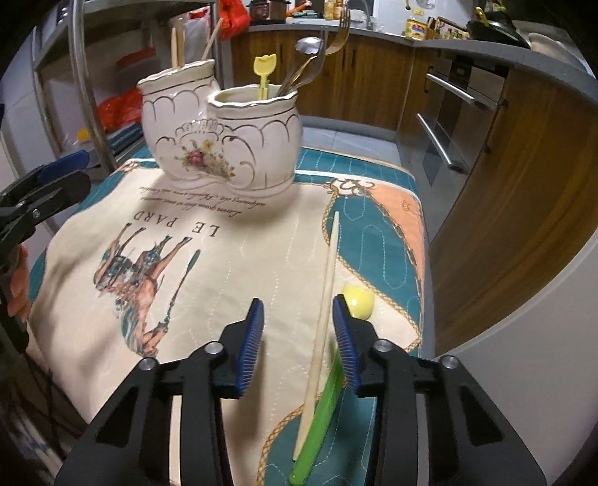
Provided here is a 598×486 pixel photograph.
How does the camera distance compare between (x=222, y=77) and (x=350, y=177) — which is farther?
(x=222, y=77)

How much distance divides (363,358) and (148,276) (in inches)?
6.75

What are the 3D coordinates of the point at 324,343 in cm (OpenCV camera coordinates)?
(1.6, 6.0, 13.6)

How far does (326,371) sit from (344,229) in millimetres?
119

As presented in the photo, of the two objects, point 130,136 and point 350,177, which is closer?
point 350,177

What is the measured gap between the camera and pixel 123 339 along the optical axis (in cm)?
12.3

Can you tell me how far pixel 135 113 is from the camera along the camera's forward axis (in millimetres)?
413

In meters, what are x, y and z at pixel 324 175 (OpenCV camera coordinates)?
(0.028, -0.081, 0.247)

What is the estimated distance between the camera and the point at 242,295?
0.512ft

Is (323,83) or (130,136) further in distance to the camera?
(323,83)

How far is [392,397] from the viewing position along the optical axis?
53mm

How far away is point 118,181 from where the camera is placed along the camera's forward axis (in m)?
0.247

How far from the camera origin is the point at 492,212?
36.0 centimetres

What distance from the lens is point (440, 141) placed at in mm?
657

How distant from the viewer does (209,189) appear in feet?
0.753

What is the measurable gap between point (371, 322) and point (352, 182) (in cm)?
15.4

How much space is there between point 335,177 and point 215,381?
0.228 m
